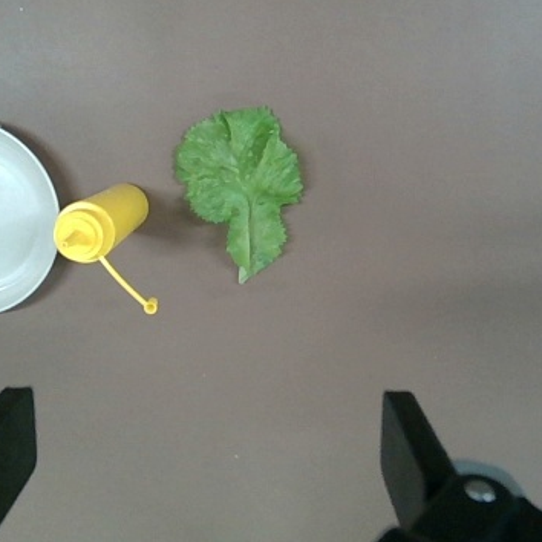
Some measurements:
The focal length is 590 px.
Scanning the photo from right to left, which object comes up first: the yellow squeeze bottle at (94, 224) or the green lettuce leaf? The green lettuce leaf
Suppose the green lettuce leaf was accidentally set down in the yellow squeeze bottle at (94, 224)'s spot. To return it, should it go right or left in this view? Right
